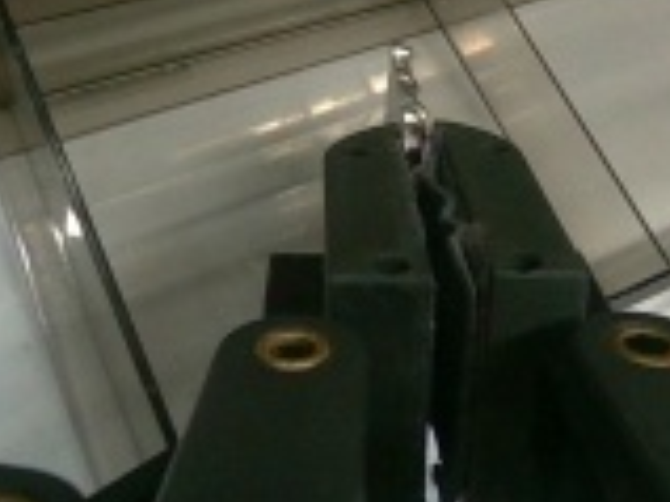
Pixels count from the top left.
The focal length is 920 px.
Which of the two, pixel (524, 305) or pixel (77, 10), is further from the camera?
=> Pixel (77, 10) is more distant.
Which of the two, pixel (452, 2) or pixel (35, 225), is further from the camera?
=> Pixel (452, 2) is more distant.
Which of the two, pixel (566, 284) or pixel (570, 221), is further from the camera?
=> Pixel (570, 221) is more distant.
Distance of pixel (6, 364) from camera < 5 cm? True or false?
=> false
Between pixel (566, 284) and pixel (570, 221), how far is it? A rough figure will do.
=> Somewhere around 8 cm.
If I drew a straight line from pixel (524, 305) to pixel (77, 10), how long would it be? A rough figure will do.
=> That's roughly 9 cm.
